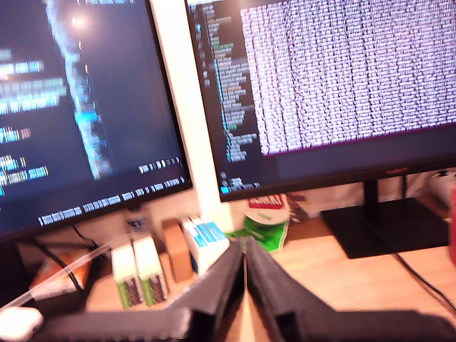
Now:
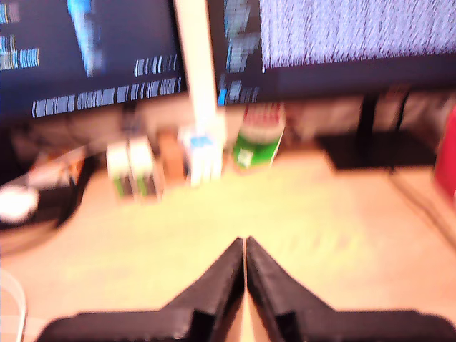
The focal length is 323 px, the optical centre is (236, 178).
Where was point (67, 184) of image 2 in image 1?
[73, 288]
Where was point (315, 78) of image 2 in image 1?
[313, 160]
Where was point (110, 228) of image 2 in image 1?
out of view
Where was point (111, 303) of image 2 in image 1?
out of view
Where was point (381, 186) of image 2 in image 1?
[399, 267]
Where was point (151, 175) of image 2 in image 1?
[157, 274]
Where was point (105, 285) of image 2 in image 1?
out of view
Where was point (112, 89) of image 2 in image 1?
[118, 187]
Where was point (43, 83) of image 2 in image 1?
[51, 190]
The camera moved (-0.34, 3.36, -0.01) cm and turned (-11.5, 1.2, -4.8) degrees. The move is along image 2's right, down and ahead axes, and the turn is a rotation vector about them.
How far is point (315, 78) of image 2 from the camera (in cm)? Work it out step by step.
In image 1: (313, 160)
Lens distortion: small
Without the rotation = (313, 160) rotated by (11.5, -1.2, 4.8) degrees = (312, 100)
Disparity in y = 100 - 78 = 22 px
Pixels from centre = 100 - 178 = -78 px
Depth = (focal length * move down - pixels from centre * move ahead) / disparity = (323 * 3.36 - (-78) * (-0.01)) / 22 = (1085.28 - 0.78) / 22 = 1084.5 / 22 = 49.3 cm
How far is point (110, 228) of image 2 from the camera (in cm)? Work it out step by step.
In image 1: out of view, so can't triangulate
Depth ≈ 39.5 cm
